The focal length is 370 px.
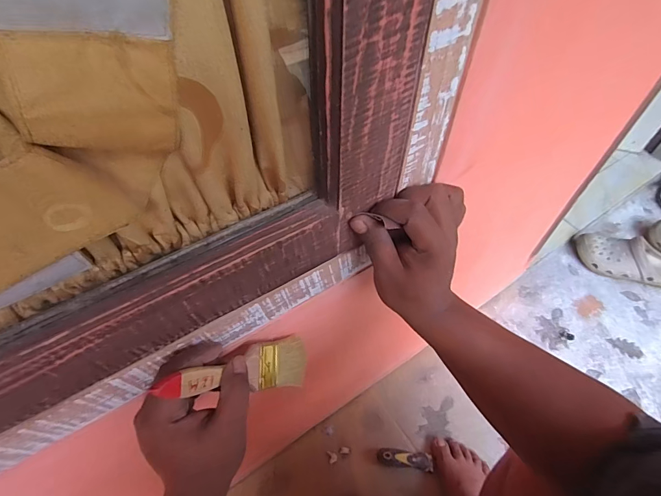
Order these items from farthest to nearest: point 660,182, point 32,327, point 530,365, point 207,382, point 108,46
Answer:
point 660,182
point 530,365
point 207,382
point 32,327
point 108,46

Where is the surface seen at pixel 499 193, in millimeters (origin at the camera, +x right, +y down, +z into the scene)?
(371, -120, 811)

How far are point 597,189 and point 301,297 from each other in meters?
1.235

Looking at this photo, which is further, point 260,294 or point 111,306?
point 260,294

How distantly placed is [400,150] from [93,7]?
0.211 metres

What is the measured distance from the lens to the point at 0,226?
185mm

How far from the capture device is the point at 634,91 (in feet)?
1.857

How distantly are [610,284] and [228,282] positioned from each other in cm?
110.6

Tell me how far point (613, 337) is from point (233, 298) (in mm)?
1015

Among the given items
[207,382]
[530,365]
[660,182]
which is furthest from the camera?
[660,182]

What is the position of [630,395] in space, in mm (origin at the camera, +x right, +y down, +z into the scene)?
(690, 338, 845)

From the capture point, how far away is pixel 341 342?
2.880 feet

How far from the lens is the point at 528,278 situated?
1.034 m

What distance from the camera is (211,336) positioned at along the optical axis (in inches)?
12.96

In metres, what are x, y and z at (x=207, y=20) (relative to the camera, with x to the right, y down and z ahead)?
(-0.057, -0.106, 0.175)

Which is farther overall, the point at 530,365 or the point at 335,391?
the point at 335,391

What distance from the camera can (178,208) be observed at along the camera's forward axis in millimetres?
264

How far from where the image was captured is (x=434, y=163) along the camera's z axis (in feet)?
1.108

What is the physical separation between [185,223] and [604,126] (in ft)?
2.278

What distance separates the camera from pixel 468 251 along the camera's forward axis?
0.896m

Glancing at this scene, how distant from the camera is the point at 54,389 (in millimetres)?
265

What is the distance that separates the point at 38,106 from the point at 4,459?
0.282 metres

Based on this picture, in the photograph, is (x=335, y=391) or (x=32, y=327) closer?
(x=32, y=327)
